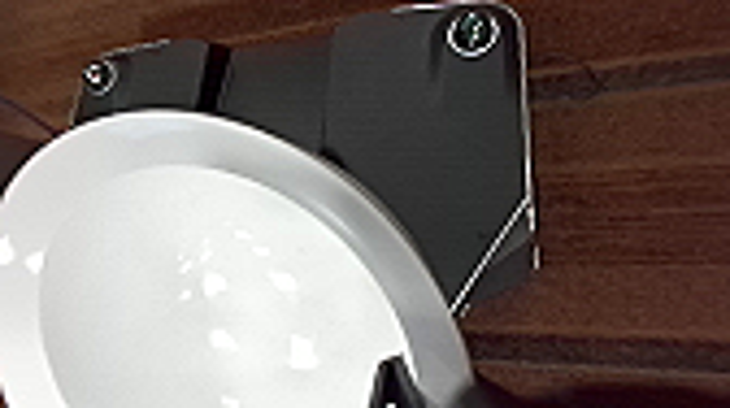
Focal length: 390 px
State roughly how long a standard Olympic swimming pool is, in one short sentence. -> An Olympic swimming pool is 50 metres long.
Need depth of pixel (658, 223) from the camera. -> I'd estimate 618 mm.
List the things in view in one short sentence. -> A shiny white dish and a flat black object with round emblems are on a dark brown wooden surface, with a dark gripper tip at the bottom edge.
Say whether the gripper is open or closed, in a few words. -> Can't tell from this view.
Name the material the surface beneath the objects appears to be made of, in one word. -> Wood
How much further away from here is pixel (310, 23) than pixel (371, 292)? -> Something like 683 mm.
